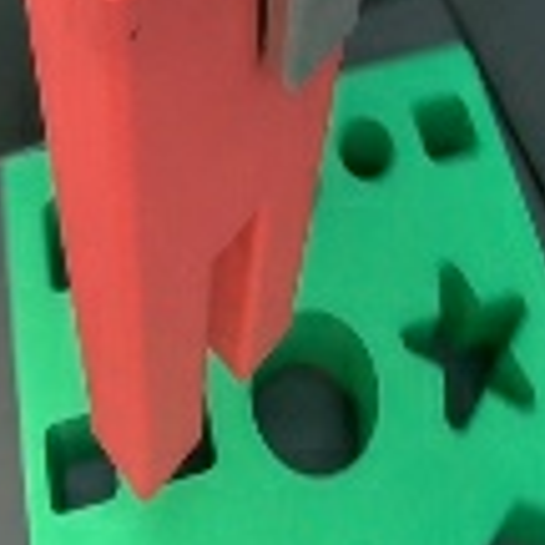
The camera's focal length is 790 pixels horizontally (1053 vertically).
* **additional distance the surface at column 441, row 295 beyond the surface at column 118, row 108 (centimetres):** 24.7
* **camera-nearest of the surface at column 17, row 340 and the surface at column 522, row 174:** surface at column 17, row 340
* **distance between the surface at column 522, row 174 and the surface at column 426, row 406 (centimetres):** 14.3
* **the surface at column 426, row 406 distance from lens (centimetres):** 33.3
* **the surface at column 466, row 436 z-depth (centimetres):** 33.0
